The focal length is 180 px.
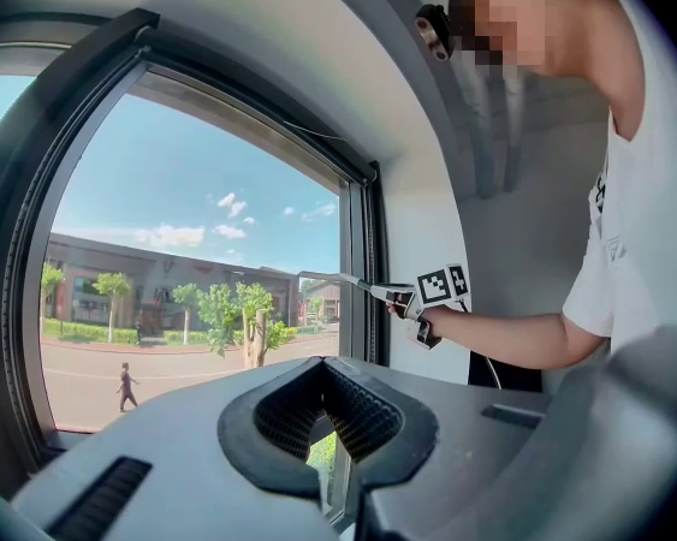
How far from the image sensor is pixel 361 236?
66.0cm

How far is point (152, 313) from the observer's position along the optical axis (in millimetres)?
231

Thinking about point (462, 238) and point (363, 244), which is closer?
point (462, 238)

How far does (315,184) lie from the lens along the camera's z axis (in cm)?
57.5

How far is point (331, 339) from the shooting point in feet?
2.027

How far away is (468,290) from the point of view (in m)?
0.311

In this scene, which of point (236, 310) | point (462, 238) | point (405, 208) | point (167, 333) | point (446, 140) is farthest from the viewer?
point (446, 140)

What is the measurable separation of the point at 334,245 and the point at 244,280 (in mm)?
345

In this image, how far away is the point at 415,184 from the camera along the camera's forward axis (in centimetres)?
61.2

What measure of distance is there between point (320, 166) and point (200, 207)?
422mm

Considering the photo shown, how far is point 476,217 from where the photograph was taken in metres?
1.310

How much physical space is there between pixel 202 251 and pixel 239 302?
14.1 centimetres

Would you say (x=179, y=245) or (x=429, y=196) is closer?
(x=179, y=245)

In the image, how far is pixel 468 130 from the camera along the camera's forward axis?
71.0 cm

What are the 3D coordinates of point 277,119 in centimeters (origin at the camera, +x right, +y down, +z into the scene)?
(-14.7, -38.5, 36.4)

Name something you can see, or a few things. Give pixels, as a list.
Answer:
- squeegee [358,283]

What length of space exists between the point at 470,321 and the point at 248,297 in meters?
0.476

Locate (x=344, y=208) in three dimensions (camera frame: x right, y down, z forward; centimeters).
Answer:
(2.6, -24.4, 69.5)
